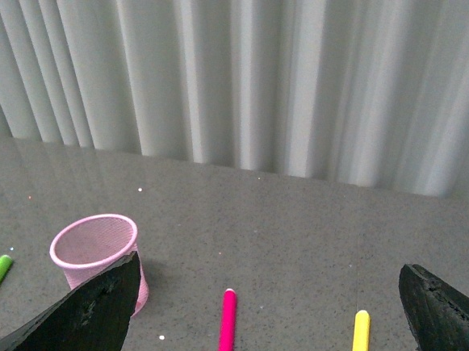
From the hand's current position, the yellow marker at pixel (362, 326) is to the right.
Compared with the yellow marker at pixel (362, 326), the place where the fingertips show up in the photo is higher.
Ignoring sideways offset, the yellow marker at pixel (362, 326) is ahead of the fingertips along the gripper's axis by 15.8 cm.
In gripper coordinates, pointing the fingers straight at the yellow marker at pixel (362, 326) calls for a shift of 12.0 cm to the right and 22.8 cm down.
